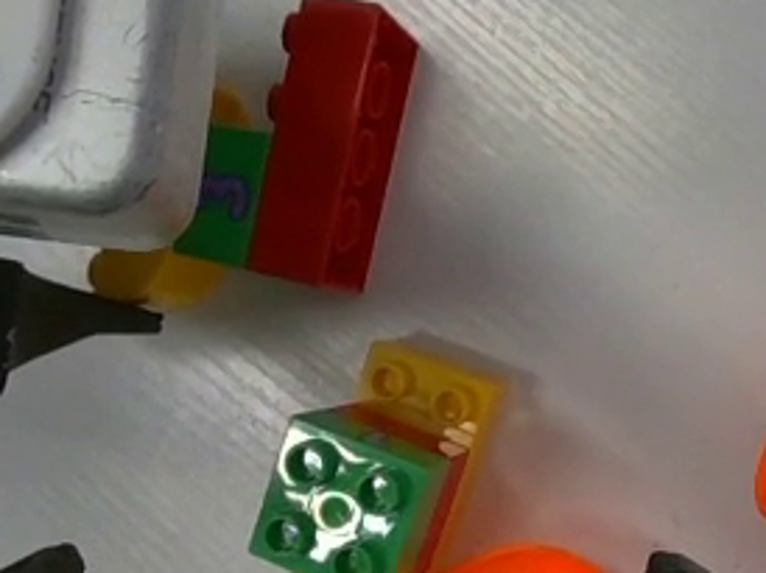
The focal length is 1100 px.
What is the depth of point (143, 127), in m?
0.12
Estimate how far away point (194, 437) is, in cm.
29.8
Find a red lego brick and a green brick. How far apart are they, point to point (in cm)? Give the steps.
Red lego brick: pixel (353, 60), depth: about 24.5 cm
Green brick: pixel (353, 493), depth: about 22.5 cm
Difference in the image plane: about 9.6 cm
Depth difference = 24.5 - 22.5 = 2.0 cm
Distance = sqrt(difference in the image plane^2 + depth difference^2) = sqrt(9.6^2 + 2.0^2) = 9.8 cm
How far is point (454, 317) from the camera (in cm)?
27.4
